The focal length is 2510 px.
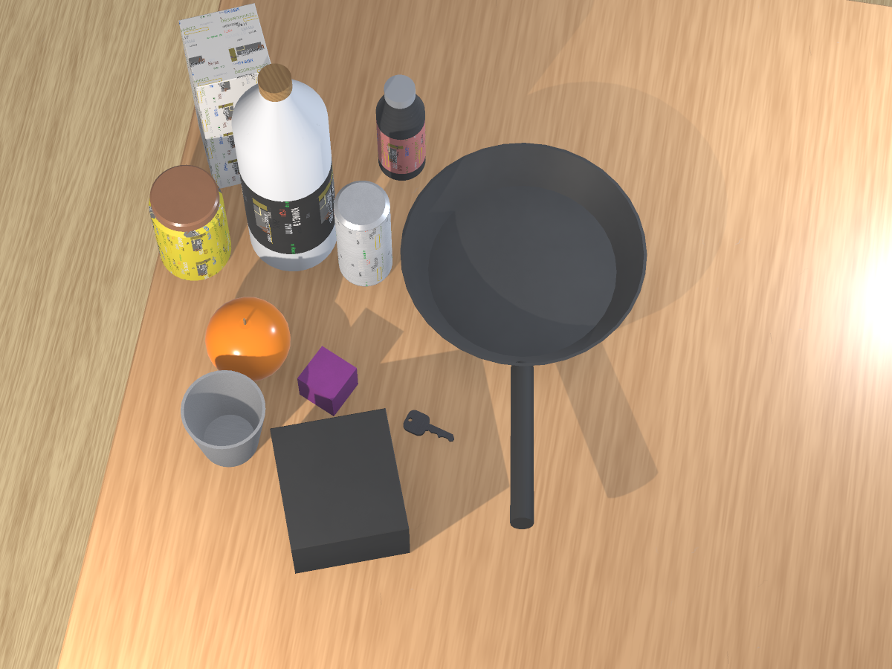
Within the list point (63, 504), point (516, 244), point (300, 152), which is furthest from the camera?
point (63, 504)

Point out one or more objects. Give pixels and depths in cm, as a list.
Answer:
- key (423, 425): 241.4 cm
- box (222, 78): 232.8 cm

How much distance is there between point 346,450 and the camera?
7.651ft

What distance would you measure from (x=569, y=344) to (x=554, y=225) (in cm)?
12.9

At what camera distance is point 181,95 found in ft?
10.68

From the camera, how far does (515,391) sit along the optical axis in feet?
7.81

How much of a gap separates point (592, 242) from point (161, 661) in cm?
59.1

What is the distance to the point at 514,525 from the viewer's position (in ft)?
7.59

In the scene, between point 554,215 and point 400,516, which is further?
point 554,215

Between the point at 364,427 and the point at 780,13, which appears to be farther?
the point at 780,13

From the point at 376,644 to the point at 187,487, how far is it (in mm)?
239

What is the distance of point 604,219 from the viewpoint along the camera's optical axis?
98.13 inches

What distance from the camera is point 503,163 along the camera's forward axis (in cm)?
249.8

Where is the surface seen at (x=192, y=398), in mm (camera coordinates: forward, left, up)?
(2356, 238, -60)

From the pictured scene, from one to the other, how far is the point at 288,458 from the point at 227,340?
134 millimetres

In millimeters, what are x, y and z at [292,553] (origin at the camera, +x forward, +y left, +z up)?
(2303, 141, -201)

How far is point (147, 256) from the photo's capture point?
10.378 feet

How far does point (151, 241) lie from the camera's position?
10.406ft
